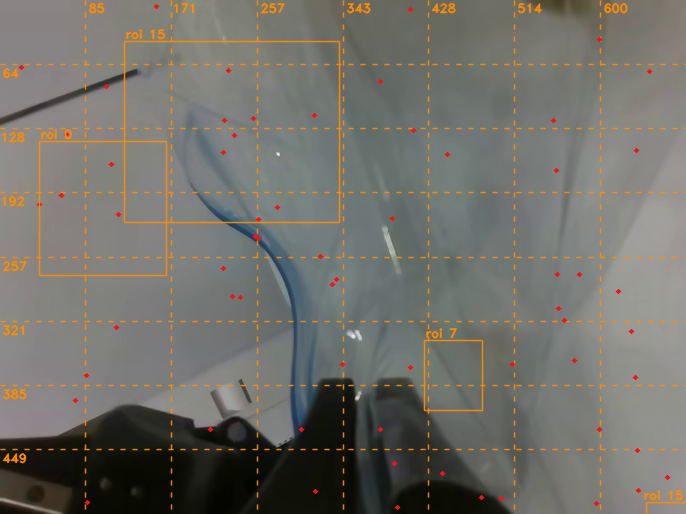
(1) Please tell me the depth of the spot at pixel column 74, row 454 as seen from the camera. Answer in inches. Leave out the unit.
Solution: 4
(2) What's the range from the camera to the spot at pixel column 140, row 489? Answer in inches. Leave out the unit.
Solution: 5
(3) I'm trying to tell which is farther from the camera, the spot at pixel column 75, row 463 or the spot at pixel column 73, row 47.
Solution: spot at pixel column 73, row 47
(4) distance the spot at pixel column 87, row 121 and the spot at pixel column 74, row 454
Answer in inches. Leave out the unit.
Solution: 17
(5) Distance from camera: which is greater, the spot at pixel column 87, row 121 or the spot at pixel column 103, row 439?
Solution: spot at pixel column 87, row 121
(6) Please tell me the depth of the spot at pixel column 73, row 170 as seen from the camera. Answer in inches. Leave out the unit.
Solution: 20
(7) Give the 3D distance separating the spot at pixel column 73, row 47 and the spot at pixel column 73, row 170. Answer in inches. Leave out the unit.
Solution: 4
